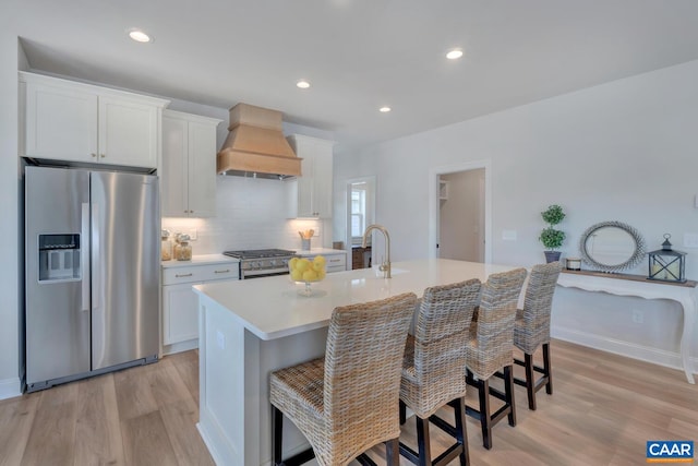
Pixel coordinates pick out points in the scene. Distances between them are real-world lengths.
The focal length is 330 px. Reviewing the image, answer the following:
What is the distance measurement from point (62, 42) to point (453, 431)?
151 inches

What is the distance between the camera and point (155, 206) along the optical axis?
3.03 metres

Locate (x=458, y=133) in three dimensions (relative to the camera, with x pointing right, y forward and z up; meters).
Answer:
(1.54, 4.61, 1.39)

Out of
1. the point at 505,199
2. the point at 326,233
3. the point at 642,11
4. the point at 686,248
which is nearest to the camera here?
the point at 642,11

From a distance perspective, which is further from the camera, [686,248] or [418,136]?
[418,136]

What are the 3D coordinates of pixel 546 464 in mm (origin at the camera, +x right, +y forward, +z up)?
(1083, 1794, -1264)

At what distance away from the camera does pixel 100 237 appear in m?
2.76

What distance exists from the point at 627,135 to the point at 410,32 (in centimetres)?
247

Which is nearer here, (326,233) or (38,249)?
(38,249)

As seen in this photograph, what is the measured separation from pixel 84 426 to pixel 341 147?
526 centimetres

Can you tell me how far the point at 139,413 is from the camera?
2.27 meters

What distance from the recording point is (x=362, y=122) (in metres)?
4.59

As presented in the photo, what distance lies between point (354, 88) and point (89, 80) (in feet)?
8.58

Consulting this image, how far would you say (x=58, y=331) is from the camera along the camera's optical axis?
2607mm

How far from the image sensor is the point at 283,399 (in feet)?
4.78

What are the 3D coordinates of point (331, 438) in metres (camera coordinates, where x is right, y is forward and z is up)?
(-0.07, 1.22, -0.76)

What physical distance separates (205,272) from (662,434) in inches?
150

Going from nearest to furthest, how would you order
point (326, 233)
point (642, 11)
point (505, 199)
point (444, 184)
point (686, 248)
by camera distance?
point (642, 11), point (686, 248), point (505, 199), point (326, 233), point (444, 184)

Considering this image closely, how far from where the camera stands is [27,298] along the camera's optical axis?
251 cm

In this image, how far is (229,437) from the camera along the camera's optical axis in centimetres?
168

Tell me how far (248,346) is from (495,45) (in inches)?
108

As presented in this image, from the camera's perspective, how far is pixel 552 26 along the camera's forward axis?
2.30m

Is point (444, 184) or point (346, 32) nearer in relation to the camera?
point (346, 32)
